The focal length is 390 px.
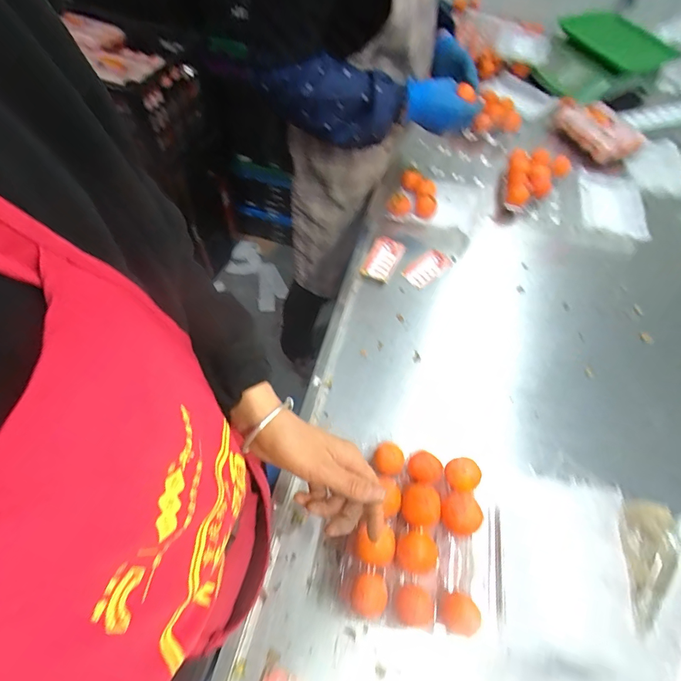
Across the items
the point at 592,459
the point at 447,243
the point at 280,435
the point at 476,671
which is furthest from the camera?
the point at 447,243

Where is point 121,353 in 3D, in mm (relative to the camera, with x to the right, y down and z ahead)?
(-110, 7, 196)

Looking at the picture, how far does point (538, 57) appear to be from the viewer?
1.00 meters

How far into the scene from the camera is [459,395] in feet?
2.03

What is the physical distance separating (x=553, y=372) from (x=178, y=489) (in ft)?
1.98

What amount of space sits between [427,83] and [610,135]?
0.54 m

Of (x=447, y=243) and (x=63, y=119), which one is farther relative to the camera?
(x=447, y=243)

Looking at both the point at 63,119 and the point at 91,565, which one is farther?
the point at 63,119

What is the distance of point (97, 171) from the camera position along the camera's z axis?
0.695 ft

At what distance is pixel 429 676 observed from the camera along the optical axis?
445mm

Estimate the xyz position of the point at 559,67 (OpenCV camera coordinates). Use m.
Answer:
(0.567, -0.705, 1.009)

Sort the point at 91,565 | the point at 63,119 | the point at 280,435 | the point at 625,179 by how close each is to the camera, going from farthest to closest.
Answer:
the point at 625,179
the point at 280,435
the point at 63,119
the point at 91,565

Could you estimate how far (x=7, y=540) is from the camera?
0.462ft

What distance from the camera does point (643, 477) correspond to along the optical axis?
22.02 inches

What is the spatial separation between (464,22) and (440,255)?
0.81 meters

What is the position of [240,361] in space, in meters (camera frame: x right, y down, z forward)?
(-0.089, 0.019, 0.349)

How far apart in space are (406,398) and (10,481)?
0.53 metres

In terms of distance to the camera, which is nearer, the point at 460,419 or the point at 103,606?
the point at 103,606

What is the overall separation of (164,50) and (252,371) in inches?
48.28

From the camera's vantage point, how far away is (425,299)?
2.324 ft

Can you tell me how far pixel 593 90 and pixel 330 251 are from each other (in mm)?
843

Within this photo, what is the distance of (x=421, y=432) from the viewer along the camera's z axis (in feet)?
1.97

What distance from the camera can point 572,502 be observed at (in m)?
0.46
